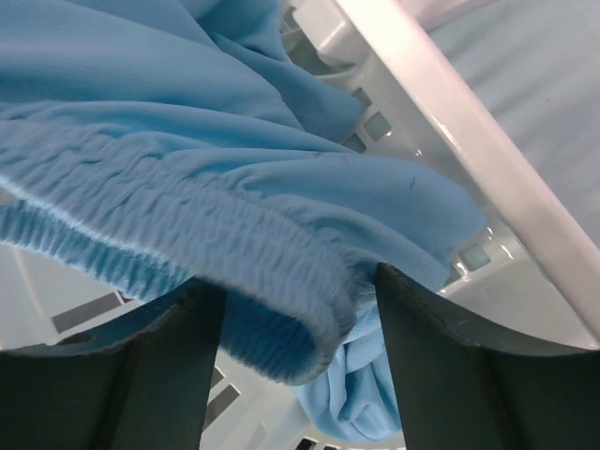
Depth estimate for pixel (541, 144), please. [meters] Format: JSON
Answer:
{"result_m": 0.214}
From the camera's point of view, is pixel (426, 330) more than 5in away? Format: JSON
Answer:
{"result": false}
